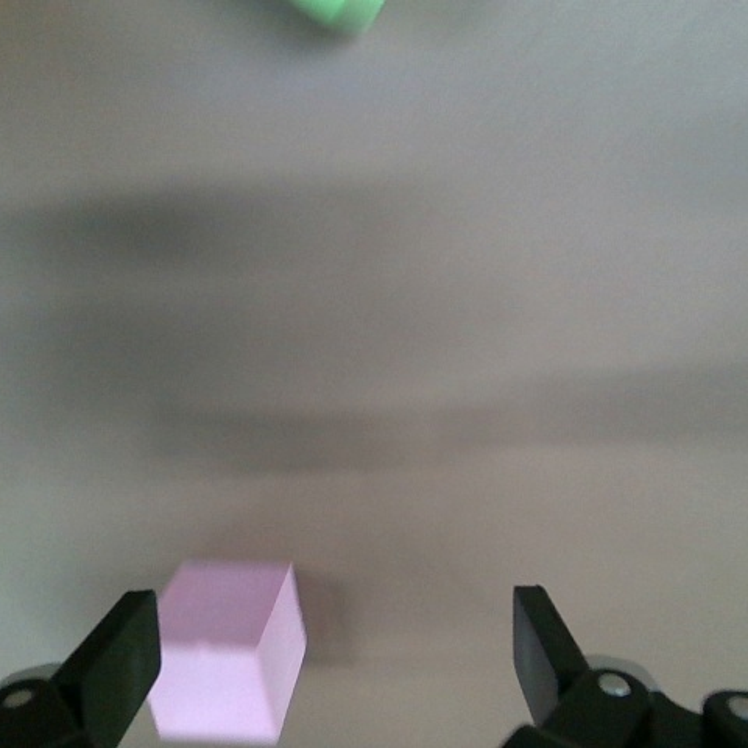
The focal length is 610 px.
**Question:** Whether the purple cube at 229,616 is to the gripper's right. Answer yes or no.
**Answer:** No.

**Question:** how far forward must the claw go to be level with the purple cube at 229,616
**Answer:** 10.4 centimeters.

